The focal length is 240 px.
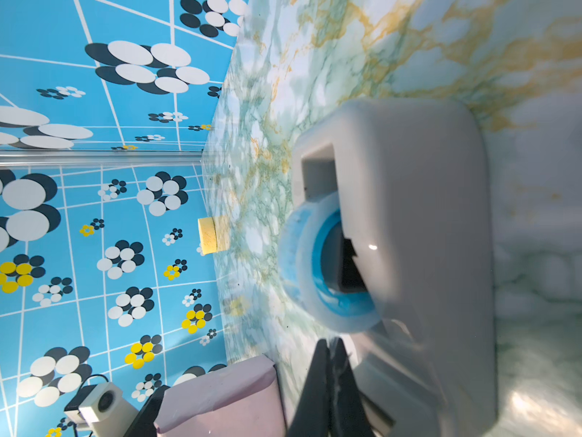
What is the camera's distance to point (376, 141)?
61 millimetres

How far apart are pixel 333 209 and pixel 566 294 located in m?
0.070

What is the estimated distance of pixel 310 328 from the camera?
8.75 inches

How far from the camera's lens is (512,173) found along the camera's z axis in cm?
6.7

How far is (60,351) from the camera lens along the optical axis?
797 mm

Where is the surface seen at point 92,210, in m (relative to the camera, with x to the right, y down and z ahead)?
(-0.586, -0.024, 0.833)

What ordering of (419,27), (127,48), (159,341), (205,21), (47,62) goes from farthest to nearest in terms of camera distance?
(159,341) > (47,62) > (127,48) > (205,21) > (419,27)

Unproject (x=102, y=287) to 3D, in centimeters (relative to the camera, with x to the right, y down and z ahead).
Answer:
(-55.5, 19.3, 83.4)

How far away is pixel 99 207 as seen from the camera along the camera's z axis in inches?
33.04

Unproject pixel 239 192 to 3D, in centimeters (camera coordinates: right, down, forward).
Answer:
(-7.7, -4.0, 40.3)

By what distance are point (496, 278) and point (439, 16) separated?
0.300 ft

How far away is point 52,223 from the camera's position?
0.800 metres

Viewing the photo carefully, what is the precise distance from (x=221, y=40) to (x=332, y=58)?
320mm

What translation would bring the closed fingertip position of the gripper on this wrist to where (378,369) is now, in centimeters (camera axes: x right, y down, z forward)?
(2.2, 0.9, 0.2)

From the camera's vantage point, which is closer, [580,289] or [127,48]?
[580,289]

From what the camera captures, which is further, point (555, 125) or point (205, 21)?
point (205, 21)

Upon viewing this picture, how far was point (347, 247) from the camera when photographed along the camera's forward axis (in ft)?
0.240

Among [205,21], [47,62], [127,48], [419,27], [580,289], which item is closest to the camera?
[580,289]

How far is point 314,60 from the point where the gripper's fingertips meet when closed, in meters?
0.162

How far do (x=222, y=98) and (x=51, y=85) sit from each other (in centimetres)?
31.0

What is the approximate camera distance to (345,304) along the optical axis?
7.5 cm

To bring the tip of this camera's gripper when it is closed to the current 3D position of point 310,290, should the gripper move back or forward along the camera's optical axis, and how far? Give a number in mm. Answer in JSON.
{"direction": "back", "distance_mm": 23}

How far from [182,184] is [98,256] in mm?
307

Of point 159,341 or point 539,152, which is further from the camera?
point 159,341

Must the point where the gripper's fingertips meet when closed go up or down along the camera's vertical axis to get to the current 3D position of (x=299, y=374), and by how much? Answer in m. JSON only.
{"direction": "down", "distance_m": 0.107}

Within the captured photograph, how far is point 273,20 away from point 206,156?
1.803ft

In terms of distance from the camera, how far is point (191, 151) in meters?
0.905
